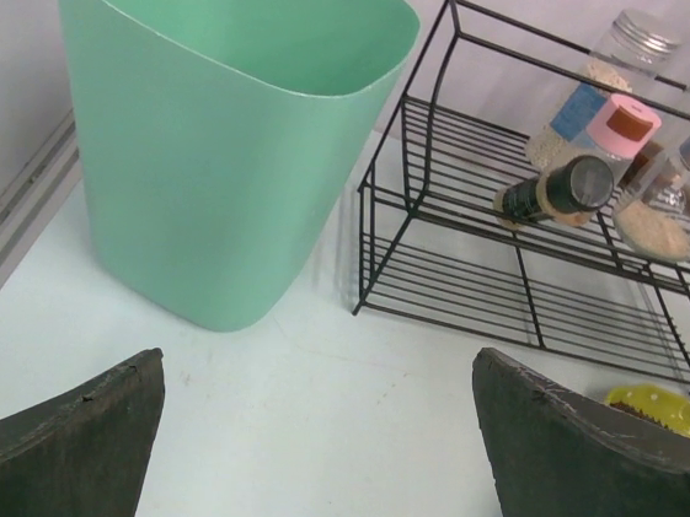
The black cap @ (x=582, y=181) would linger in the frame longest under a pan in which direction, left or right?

Right

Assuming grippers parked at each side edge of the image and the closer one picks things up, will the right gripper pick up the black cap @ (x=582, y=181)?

Yes

